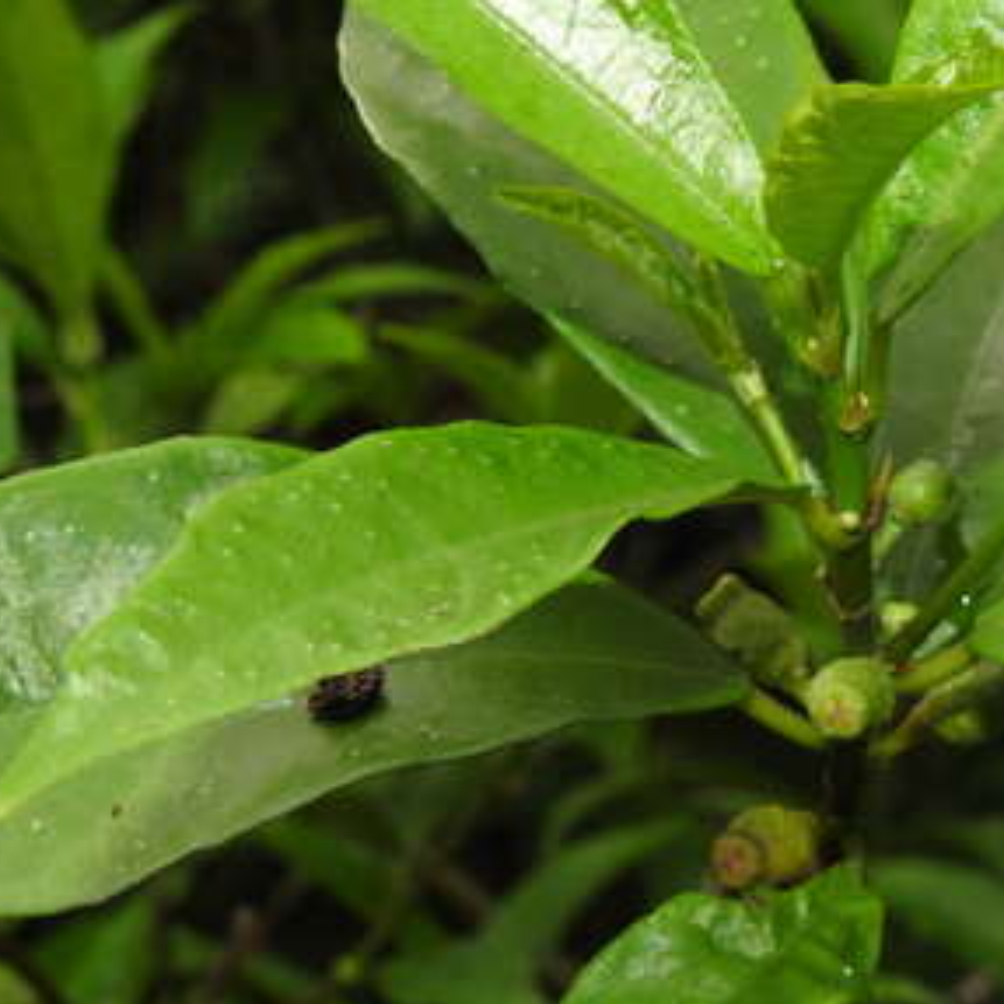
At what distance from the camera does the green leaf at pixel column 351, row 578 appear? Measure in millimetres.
roughly 306 mm
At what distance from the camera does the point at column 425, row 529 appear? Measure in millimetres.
roughly 314 mm
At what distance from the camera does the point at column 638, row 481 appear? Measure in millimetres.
roughly 332 mm
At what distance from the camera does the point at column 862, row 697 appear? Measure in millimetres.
roughly 358 mm
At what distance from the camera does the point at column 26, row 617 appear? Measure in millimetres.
roughly 351 mm
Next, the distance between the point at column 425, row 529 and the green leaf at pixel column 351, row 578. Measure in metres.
roughly 0.011 m
